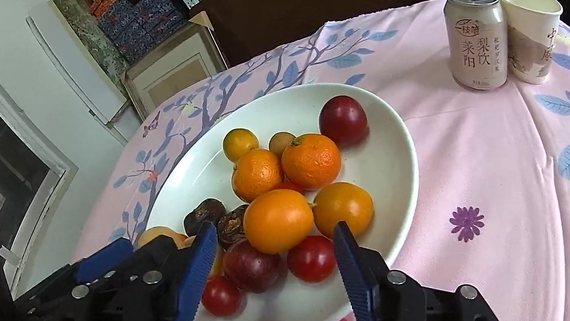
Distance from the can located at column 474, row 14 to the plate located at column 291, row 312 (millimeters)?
~264 mm
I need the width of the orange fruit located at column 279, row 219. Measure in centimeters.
~4.1 cm
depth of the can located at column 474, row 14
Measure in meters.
~0.139 m
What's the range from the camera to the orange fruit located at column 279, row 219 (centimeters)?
~14.6 cm
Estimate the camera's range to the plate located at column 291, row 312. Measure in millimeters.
~145 mm
